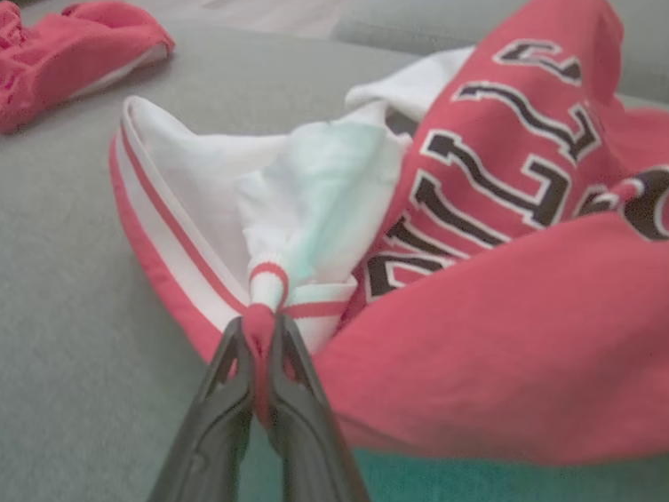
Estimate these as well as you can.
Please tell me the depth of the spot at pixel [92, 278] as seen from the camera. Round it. About 7 in
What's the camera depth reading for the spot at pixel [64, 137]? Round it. About 10 in
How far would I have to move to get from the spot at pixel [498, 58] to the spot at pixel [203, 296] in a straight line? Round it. About 6 in
